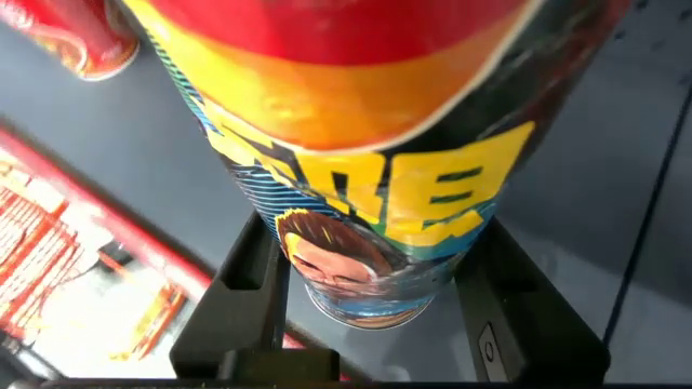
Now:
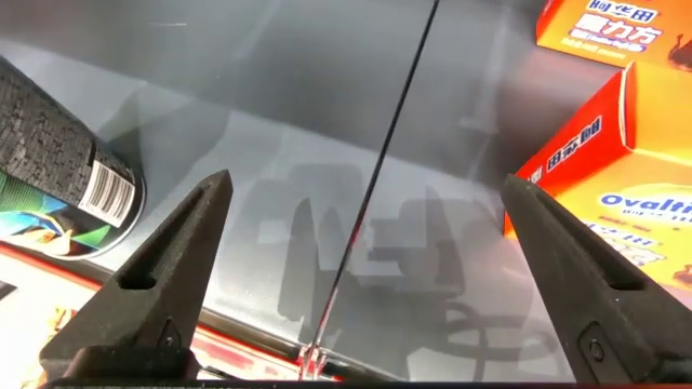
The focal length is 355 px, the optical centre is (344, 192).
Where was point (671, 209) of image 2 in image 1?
out of view
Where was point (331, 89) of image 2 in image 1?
[561, 182]
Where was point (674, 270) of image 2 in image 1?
out of view
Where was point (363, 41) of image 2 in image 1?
[597, 127]
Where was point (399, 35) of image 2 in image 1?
[641, 124]
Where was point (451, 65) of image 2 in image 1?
out of view
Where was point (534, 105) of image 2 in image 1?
out of view
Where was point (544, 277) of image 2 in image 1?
on the gripper
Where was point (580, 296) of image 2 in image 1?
on the gripper
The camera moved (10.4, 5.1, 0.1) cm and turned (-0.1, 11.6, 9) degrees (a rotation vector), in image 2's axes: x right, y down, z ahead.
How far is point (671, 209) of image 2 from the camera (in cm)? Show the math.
Same point in image 1: out of view, so can't triangulate
Depth by eye ≈ 14.5 cm
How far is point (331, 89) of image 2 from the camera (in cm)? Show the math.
Same point in image 1: (561, 182)
Lens distortion: small
Without the rotation = (561, 182) rotated by (0.1, -11.6, -9) degrees = (469, 157)
Disparity in x = 469 − 331 = 138 px
Pixels from centre = 469 − 344 = 125 px
Depth = (focal length × move right − pixels from centre × move ahead) ÷ disparity = (355 × 10.4 − 125 × 0.1) ÷ 138 = (3692 − 12.5) ÷ 138 = 3679.5 ÷ 138 = 26.7 cm
